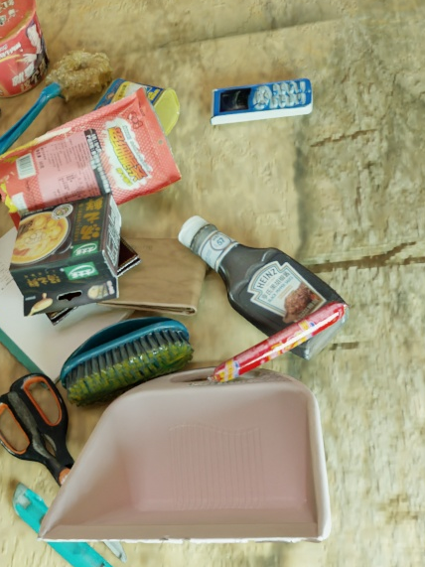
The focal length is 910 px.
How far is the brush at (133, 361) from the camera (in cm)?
95.4
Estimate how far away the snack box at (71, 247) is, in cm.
101.3
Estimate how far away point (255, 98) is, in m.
1.110
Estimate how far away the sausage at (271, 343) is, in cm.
87.9
